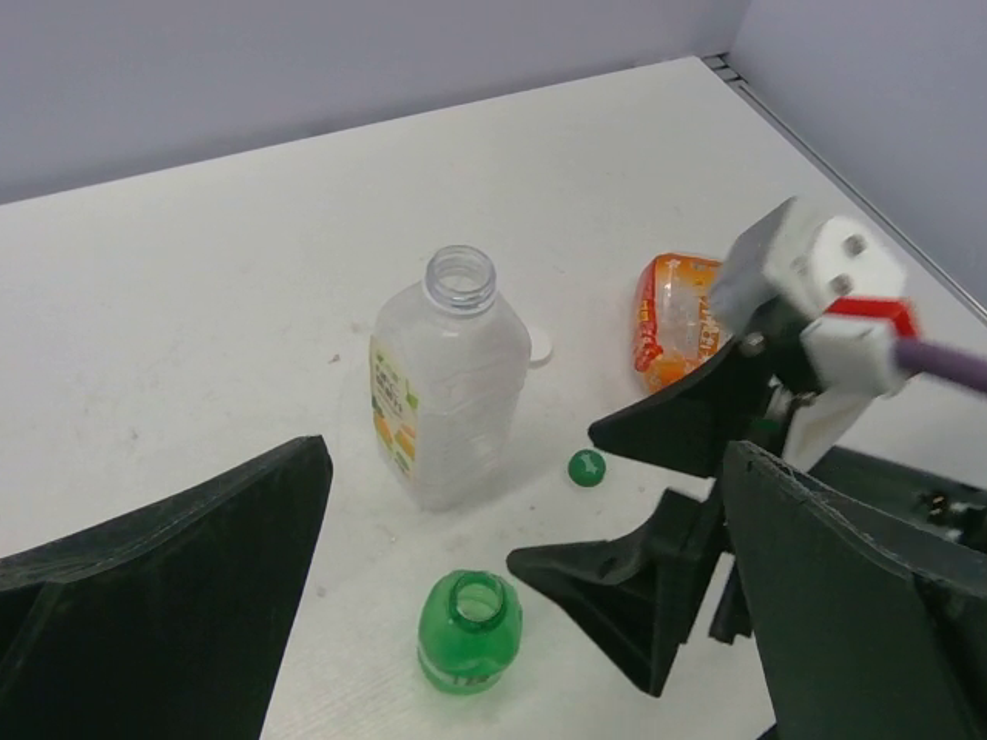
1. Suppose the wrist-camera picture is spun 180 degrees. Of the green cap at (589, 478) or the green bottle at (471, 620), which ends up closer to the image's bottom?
the green cap
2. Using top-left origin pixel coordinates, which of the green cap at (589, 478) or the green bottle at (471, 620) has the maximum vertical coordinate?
the green bottle
